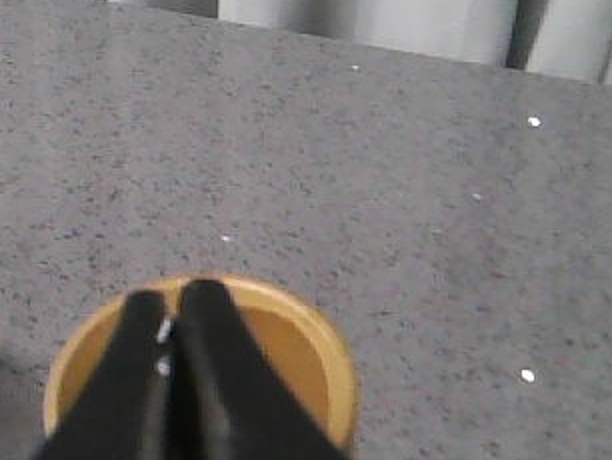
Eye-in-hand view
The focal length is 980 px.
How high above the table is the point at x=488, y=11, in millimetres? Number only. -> 36
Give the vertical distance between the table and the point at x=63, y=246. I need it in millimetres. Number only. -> 0
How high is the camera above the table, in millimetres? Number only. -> 337
